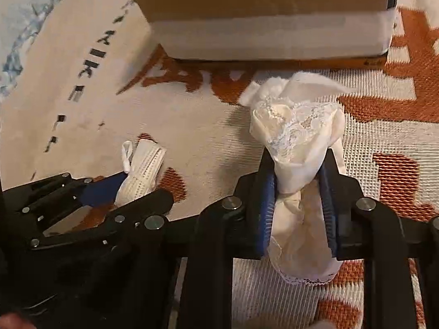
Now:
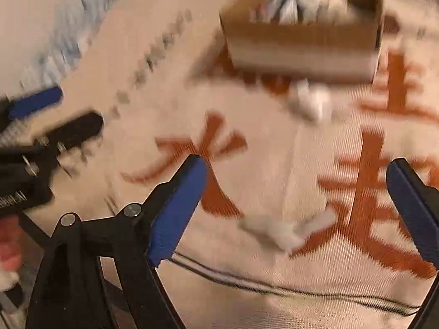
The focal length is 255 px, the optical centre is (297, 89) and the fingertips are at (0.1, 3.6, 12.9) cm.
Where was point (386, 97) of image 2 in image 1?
[412, 86]
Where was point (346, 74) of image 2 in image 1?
[343, 50]
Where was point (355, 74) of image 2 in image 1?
[357, 49]
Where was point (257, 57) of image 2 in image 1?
[199, 42]
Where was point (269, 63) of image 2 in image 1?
[218, 49]
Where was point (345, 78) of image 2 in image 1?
[341, 58]
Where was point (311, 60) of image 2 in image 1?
[280, 35]
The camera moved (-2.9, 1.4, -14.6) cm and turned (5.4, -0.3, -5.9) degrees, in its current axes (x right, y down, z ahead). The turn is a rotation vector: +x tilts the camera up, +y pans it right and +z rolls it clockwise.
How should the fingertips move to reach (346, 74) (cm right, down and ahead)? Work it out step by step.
Match in image 1: (343, 50)
Lens distortion: small
Corrected for the turn = (343, 50) rotated by (-5.4, 0.3, 5.9) degrees = (346, 79)
Disparity in y = 79 − 74 = 5 px, too small to triangulate
Depth by eye ≈ 34.6 cm
Right of the camera ≈ 6.8 cm
Down from the camera ≈ -2.0 cm
Offset = (right, down, depth) − fingertips = (6.8, -2.0, 34.6) − (0.1, 3.6, 12.9) = (6.7, -5.6, 21.7) cm
Would closing now pinch that exact spot? no
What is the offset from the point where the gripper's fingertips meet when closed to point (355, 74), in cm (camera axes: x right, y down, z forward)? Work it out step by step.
Match in image 1: (357, 49)
Lens distortion: small
Corrected for the turn = (357, 49) rotated by (-5.4, 0.3, 5.9) degrees = (360, 80)
Disparity in y = 80 − 74 = 6 px, too small to triangulate
Depth by eye ≈ 34.4 cm
Right of the camera ≈ 8.0 cm
Down from the camera ≈ -2.0 cm
Offset = (right, down, depth) − fingertips = (8.0, -2.0, 34.4) − (0.1, 3.6, 12.9) = (7.9, -5.6, 21.5) cm
Would closing now pinch that exact spot? no
